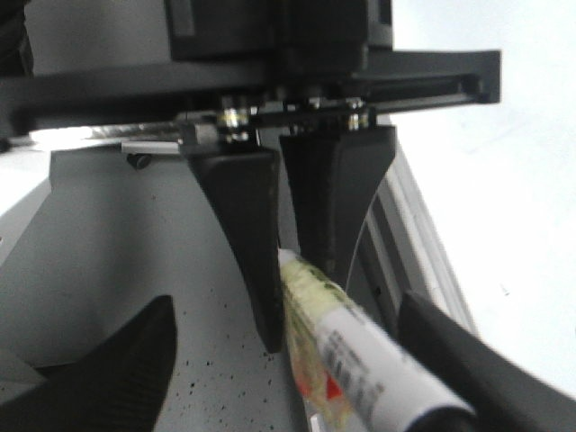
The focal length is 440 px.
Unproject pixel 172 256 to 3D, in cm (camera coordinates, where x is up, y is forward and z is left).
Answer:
(-13.8, 123.8, 33.5)

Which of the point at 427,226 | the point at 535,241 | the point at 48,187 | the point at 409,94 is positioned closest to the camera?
the point at 409,94

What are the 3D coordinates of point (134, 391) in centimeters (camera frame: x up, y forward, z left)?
(-3.4, 8.3, 2.9)

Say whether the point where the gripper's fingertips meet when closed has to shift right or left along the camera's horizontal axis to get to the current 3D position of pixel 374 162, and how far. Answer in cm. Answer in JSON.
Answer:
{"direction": "right", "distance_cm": 2.5}

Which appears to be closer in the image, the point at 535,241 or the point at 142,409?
the point at 142,409

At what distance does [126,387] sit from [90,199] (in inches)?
51.61

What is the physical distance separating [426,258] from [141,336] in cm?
24.2

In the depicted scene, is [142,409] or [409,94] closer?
[142,409]

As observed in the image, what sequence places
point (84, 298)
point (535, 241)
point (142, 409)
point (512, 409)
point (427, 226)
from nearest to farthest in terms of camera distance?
point (512, 409)
point (142, 409)
point (535, 241)
point (427, 226)
point (84, 298)

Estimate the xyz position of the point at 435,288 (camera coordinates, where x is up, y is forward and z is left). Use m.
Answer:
(-0.053, 0.289, -0.093)

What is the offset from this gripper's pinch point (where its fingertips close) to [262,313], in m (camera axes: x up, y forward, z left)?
(-0.003, 0.025, 0.010)

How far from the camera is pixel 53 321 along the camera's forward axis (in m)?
1.067

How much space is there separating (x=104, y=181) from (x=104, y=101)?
4.252ft

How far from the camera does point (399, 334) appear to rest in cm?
11.5

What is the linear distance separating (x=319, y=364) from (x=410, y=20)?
1.181 ft

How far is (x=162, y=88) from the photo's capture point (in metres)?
0.113

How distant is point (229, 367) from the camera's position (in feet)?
3.612

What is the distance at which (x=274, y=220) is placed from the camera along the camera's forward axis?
0.432ft

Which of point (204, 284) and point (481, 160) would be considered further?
point (204, 284)

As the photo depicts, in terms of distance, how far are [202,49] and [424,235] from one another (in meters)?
0.236

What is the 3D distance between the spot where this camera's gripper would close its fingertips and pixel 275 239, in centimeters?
2.8

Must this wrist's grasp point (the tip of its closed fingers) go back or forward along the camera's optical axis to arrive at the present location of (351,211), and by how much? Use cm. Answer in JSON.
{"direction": "forward", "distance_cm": 2.4}

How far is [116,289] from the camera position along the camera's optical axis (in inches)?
45.37

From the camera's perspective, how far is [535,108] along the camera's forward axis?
306mm

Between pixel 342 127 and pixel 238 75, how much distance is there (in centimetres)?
3.6

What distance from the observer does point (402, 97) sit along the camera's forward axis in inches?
5.74

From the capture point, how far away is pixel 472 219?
0.982 ft
